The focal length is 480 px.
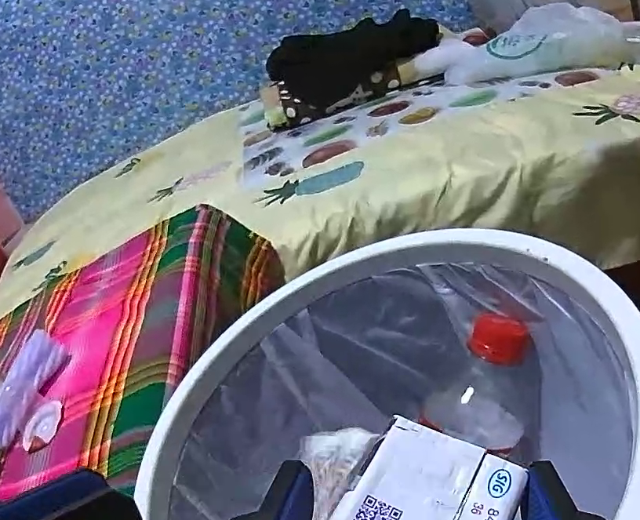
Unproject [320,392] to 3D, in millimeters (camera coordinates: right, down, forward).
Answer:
(-1, 83, 296)

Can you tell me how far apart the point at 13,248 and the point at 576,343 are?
171.3 centimetres

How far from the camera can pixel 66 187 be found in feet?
4.874

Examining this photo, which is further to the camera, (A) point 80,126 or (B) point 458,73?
(A) point 80,126

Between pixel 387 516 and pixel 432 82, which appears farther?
pixel 432 82

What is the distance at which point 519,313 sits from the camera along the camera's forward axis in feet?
0.772

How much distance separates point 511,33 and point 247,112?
2.462 feet

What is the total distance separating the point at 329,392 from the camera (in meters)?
0.298

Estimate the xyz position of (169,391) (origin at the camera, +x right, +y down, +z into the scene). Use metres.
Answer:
(-0.097, 0.078, 0.288)

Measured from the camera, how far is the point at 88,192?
1358 millimetres

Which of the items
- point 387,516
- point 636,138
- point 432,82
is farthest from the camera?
point 432,82

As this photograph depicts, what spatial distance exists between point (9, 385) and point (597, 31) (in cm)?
104.8

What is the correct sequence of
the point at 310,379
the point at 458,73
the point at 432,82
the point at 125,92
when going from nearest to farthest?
1. the point at 310,379
2. the point at 458,73
3. the point at 432,82
4. the point at 125,92

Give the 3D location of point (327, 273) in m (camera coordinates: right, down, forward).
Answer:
(0.004, 0.008, 0.283)

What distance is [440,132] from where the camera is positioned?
28.01 inches

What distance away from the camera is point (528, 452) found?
0.241 m

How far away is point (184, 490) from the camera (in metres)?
0.224

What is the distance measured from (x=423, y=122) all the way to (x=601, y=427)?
2.237 ft

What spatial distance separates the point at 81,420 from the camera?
0.965 ft

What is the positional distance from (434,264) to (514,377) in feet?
0.251

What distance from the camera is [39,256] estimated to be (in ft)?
3.608

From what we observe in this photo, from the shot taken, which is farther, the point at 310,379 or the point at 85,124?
the point at 85,124

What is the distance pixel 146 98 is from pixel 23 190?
55.4cm
